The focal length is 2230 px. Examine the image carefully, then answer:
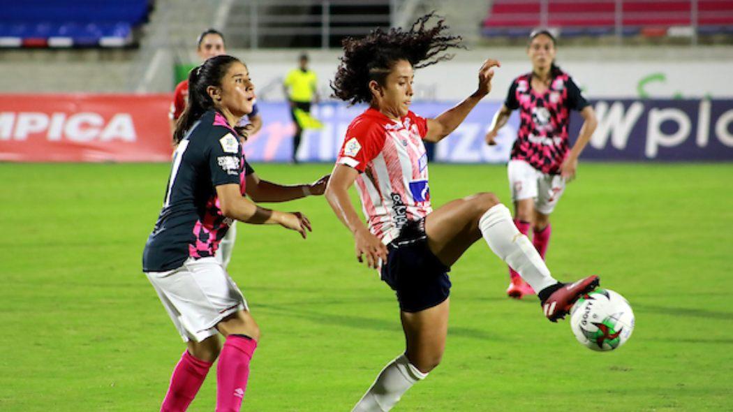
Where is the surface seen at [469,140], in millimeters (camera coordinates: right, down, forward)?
(2214, -1419, 48000)

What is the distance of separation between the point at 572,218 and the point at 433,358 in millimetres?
19741

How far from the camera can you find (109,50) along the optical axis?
195 ft

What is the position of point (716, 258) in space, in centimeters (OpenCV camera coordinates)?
(359, 54, 2292)

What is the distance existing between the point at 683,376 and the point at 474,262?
33.2 ft

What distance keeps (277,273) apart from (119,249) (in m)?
3.43

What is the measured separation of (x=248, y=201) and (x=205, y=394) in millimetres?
3074

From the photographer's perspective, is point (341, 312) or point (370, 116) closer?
point (370, 116)

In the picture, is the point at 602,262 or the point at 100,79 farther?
the point at 100,79

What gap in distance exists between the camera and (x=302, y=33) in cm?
6006

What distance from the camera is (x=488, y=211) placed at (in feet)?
32.6

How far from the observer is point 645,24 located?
185ft

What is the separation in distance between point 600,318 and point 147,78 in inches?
1889

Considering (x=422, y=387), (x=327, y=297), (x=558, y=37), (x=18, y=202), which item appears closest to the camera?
(x=422, y=387)

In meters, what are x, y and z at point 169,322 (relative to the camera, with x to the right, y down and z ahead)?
(-1.49, 0.89, 16.97)

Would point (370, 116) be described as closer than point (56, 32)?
Yes

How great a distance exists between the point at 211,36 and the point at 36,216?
12010 mm

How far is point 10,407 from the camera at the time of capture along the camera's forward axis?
39.1 ft

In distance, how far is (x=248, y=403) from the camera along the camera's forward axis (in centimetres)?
1234

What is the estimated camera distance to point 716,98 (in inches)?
1828

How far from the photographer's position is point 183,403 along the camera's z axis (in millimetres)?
10445

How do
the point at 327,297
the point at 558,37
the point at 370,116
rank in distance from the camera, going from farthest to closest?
the point at 558,37, the point at 327,297, the point at 370,116

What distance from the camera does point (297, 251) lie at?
2505 cm
